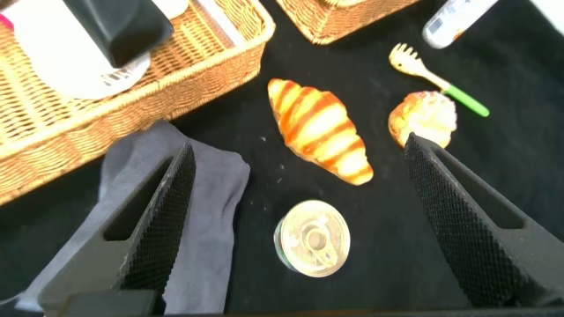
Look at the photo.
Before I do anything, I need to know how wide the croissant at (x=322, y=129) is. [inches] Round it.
about 3 in
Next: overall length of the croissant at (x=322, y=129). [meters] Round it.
about 0.12 m
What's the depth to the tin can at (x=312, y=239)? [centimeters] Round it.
about 26 cm
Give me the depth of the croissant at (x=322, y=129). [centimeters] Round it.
about 30 cm
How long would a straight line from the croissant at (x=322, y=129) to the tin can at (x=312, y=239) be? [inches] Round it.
about 4 in
